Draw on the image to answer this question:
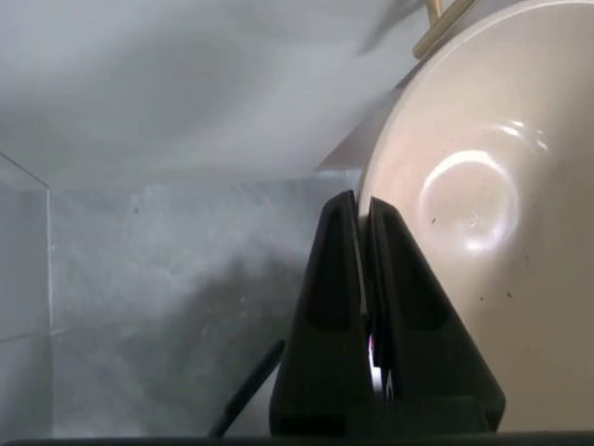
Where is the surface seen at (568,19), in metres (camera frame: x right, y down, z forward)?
(0.081, -0.061, 0.113)

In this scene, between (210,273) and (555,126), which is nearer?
(555,126)

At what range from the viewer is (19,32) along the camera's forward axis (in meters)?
0.256

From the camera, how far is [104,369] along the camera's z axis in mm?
714

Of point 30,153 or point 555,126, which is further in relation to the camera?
point 30,153

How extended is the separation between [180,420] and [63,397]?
193 millimetres

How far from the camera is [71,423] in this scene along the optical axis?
0.694m

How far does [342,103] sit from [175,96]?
0.541ft

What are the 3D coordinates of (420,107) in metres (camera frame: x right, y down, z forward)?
(0.041, -0.038, 0.131)

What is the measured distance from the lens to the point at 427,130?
0.486ft

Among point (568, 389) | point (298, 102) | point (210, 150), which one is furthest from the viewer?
point (210, 150)

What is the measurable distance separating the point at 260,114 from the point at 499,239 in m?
0.304

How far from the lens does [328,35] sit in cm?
29.0

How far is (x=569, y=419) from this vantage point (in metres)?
0.134

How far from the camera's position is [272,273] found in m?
0.800

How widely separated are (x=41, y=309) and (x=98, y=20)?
22.54 inches

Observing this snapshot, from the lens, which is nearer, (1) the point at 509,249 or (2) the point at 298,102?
(1) the point at 509,249

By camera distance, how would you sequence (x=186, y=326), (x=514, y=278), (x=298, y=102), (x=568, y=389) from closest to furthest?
(x=568, y=389) → (x=514, y=278) → (x=298, y=102) → (x=186, y=326)

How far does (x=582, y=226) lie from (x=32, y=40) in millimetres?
327

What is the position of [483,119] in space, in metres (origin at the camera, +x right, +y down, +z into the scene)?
(0.074, -0.041, 0.155)

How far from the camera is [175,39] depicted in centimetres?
27.7

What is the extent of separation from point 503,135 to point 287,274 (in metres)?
0.668

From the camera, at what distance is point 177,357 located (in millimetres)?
742
